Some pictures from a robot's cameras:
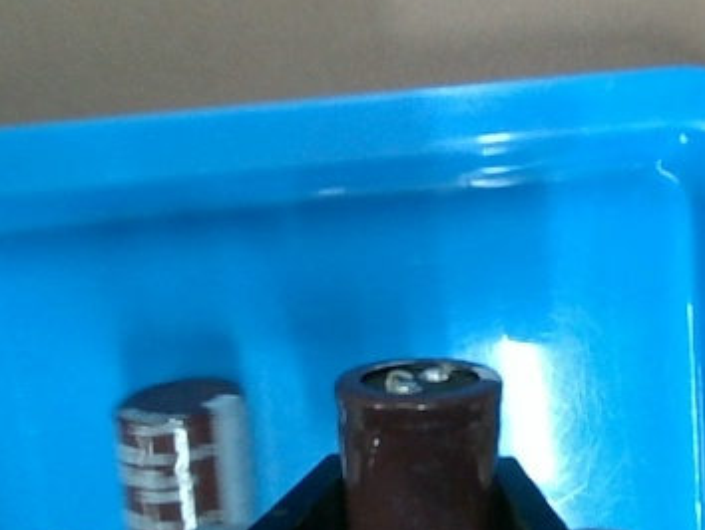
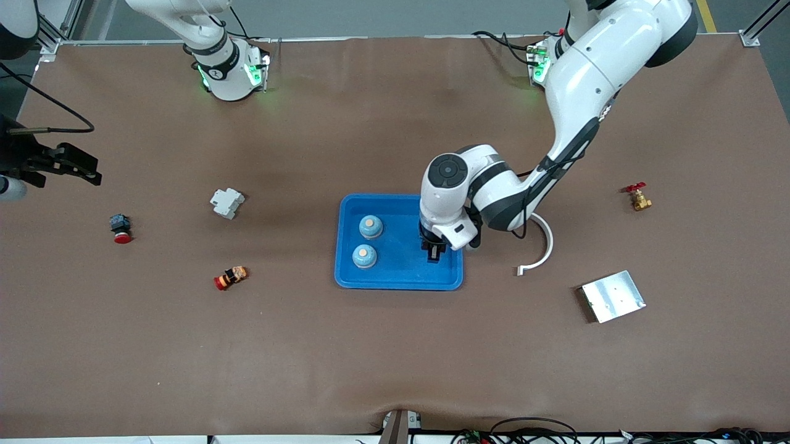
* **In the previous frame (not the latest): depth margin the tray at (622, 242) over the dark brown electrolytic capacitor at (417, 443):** 7 centimeters.
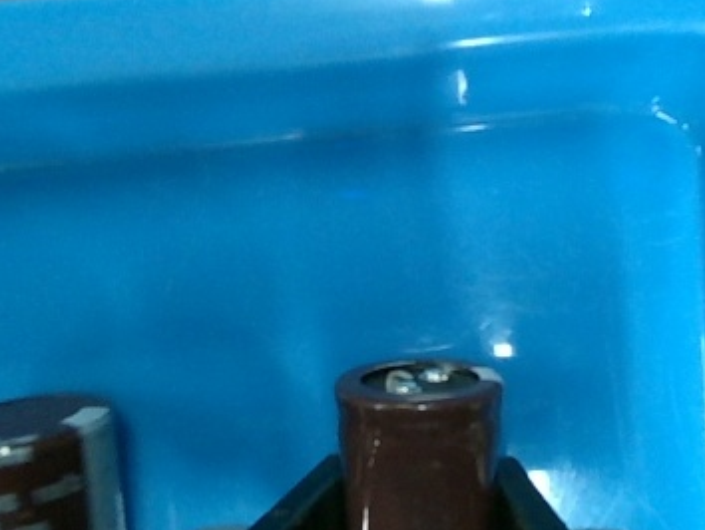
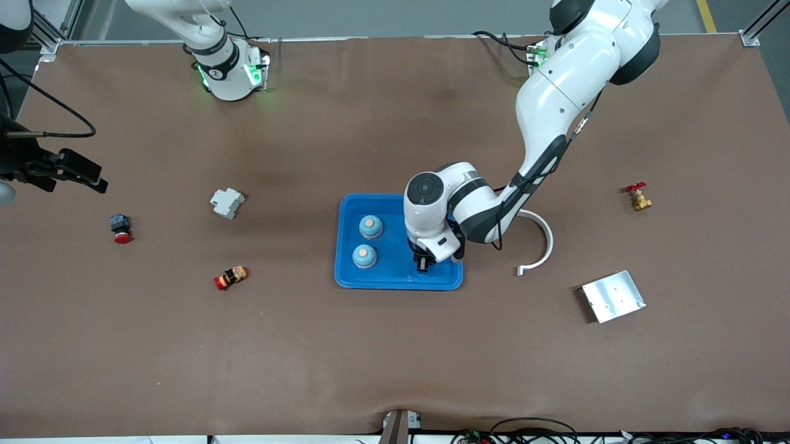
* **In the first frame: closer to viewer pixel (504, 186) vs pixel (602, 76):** Pixel (602, 76).
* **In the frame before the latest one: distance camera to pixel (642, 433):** 15 centimeters.
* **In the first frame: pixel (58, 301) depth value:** 21 centimeters.
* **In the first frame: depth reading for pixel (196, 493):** 18 centimeters.
